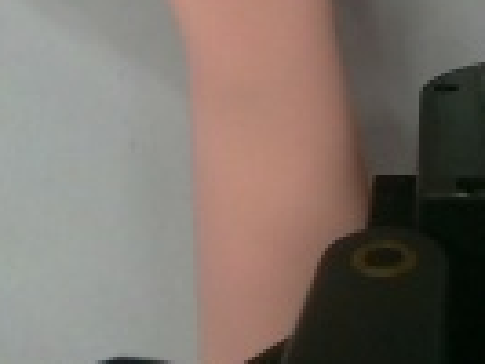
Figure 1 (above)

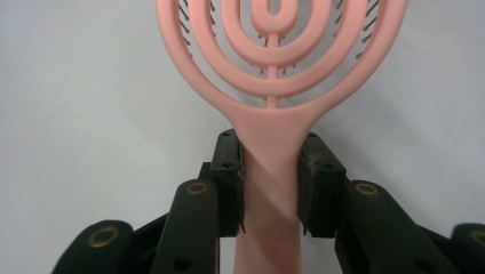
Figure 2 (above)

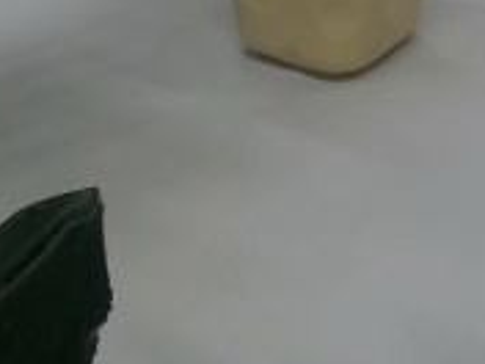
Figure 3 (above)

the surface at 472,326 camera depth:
0.18 m
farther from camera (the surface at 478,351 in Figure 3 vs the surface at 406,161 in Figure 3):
The surface at 406,161 in Figure 3
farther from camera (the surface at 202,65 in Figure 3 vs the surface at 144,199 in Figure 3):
The surface at 202,65 in Figure 3
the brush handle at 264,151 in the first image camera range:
0.08 m
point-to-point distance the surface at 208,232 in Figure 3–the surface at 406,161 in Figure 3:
0.09 m
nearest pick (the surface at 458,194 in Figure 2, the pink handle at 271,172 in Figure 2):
The pink handle at 271,172 in Figure 2
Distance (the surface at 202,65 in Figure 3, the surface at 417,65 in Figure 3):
0.12 m
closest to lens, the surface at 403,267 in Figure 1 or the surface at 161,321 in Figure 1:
The surface at 403,267 in Figure 1
